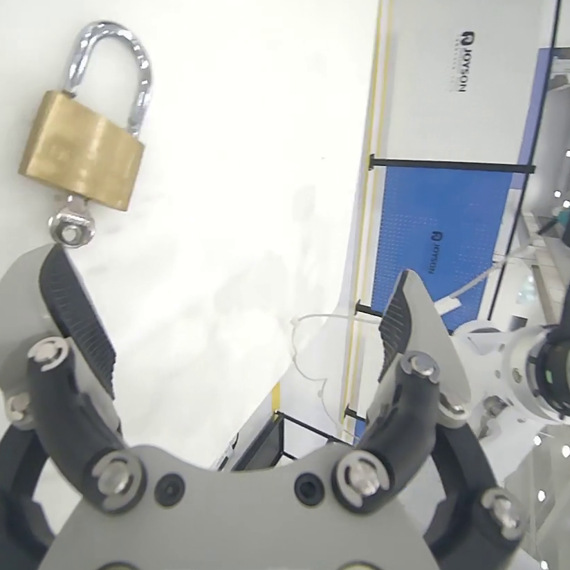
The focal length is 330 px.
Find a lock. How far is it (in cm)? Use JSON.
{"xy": [75, 150], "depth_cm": 13.4}
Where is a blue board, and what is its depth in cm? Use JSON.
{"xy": [440, 218], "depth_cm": 278.0}
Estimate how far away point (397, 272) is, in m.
3.202
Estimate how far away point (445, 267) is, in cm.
289.9
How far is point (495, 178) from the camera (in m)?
2.427
